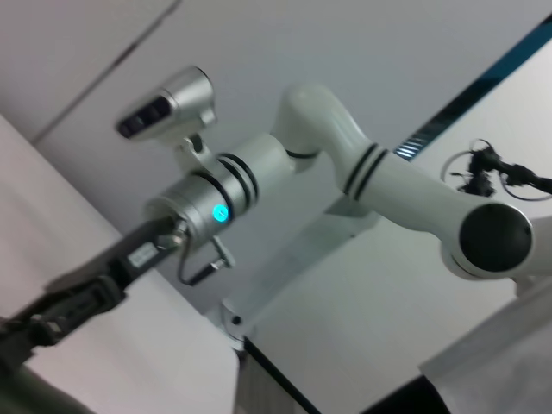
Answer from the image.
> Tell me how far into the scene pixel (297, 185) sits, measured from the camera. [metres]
Somewhere near 0.820m.
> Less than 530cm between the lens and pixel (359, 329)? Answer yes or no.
Yes.
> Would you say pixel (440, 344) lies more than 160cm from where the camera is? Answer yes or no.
Yes.
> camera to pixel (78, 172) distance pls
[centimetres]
That's 78.8cm.
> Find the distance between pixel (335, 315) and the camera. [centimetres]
277.4cm, roughly.
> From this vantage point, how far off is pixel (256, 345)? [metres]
About 2.814m from the camera.
